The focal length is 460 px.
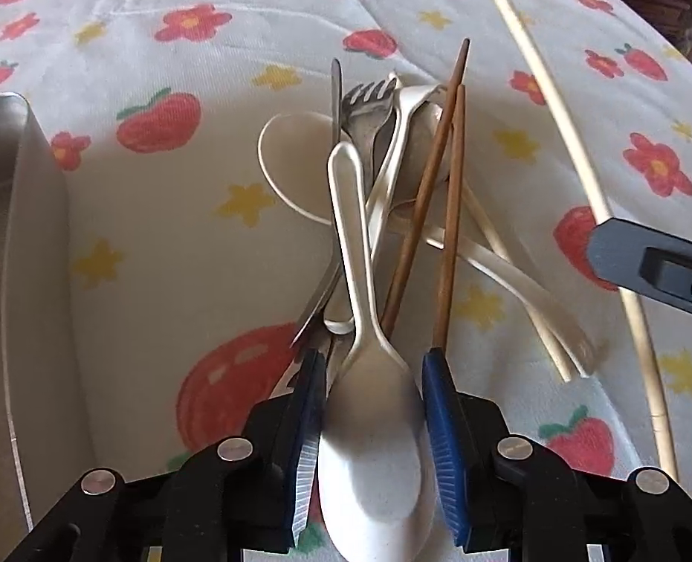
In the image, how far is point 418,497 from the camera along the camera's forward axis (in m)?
0.109

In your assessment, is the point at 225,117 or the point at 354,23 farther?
the point at 354,23

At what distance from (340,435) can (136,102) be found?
0.219 m

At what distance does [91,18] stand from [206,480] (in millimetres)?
365

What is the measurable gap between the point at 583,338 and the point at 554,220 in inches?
2.71

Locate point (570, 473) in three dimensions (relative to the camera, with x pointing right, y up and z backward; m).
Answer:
(0.039, -0.035, -0.069)

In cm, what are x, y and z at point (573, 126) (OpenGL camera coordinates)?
(7.3, 4.9, -12.8)

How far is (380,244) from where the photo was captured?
0.169 m

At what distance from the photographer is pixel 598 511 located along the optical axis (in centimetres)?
6.4

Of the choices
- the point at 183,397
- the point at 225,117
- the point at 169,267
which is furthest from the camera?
the point at 225,117

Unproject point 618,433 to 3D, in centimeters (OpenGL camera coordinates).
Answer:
(11.2, -6.6, -15.8)

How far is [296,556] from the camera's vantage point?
13.5cm

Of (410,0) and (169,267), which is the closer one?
(169,267)

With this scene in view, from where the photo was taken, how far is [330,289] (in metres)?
0.169

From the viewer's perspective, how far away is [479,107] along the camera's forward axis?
0.245 m

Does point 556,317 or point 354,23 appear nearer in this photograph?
point 556,317

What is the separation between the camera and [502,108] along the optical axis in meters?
0.246

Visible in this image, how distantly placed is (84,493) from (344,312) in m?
0.105

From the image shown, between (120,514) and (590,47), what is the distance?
40.8 centimetres

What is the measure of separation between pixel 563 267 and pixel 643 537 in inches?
6.32

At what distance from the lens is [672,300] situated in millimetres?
99

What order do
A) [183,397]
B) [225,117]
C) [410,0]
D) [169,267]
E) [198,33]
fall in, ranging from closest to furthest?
[183,397] < [169,267] < [225,117] < [198,33] < [410,0]

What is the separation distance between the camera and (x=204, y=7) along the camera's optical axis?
0.286 m
